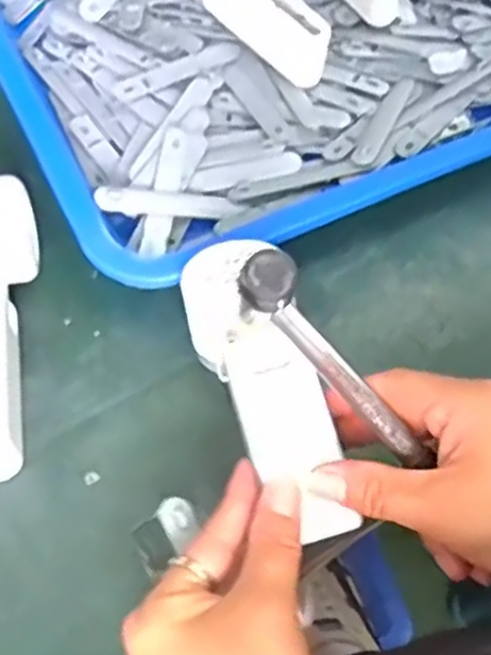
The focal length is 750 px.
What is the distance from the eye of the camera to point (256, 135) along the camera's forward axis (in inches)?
19.61

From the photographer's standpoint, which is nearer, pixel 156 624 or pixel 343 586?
pixel 156 624

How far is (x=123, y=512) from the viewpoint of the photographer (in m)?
0.386

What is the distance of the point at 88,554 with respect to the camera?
0.375m

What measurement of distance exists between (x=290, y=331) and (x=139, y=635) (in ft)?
0.466

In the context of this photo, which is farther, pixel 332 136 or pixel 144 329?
pixel 332 136

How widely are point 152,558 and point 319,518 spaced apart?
8.9 cm

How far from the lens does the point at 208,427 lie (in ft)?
1.357

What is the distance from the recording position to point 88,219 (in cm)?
43.4

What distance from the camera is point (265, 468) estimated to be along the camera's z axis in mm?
337

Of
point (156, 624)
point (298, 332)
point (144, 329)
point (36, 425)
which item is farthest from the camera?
point (144, 329)

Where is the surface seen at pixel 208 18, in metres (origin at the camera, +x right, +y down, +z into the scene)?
(-0.025, -0.213, 0.549)

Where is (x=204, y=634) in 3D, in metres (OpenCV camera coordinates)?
(-0.015, 0.116, 0.273)

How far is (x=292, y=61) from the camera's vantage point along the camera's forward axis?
513mm

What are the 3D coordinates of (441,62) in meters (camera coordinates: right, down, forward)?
(0.134, -0.179, 0.528)

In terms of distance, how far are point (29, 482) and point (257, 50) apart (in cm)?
32.4

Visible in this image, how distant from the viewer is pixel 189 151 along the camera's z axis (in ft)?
1.588

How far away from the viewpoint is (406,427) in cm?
32.8

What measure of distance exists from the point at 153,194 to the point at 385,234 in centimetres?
14.7

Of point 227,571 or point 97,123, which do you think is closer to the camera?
point 227,571

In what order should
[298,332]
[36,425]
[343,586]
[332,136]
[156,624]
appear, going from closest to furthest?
[156,624]
[298,332]
[36,425]
[332,136]
[343,586]

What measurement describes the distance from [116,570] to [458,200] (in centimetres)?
31.5

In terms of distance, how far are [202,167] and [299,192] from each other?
63mm
